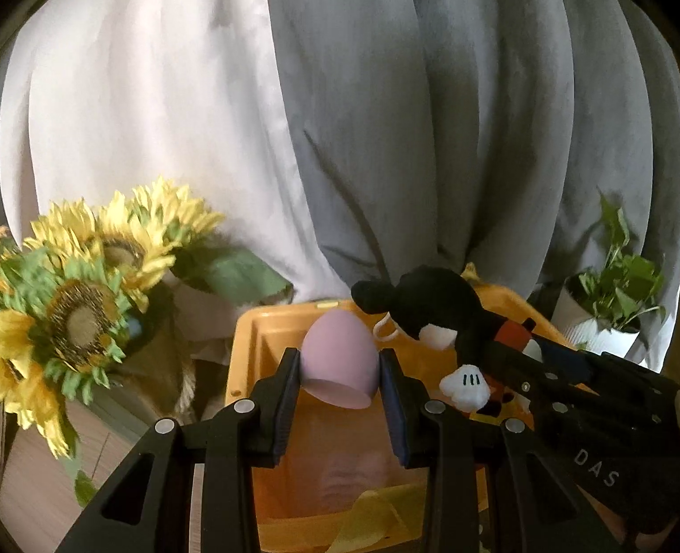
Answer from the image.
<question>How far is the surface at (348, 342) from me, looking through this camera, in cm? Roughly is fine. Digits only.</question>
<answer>11</answer>
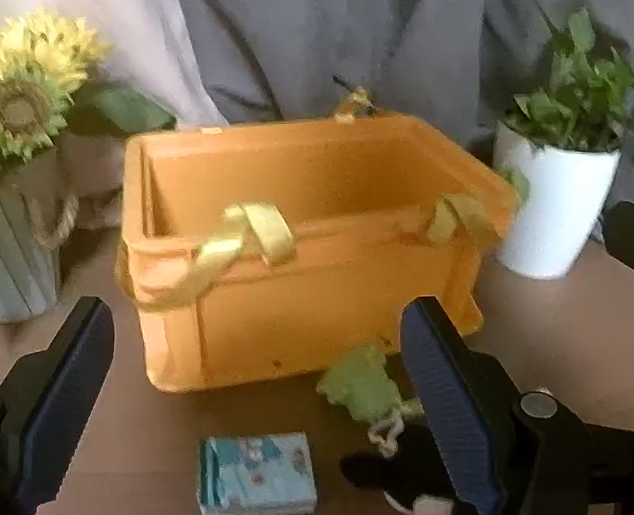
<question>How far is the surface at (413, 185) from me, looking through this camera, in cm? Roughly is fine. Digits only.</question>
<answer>51</answer>
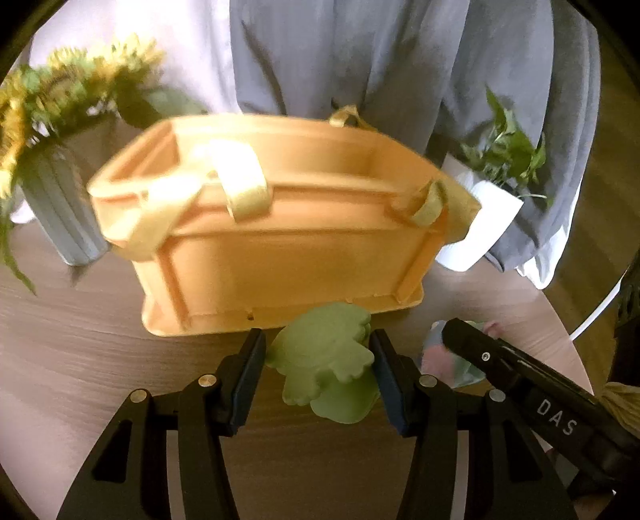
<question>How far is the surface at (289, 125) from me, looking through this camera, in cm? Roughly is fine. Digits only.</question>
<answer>25</answer>
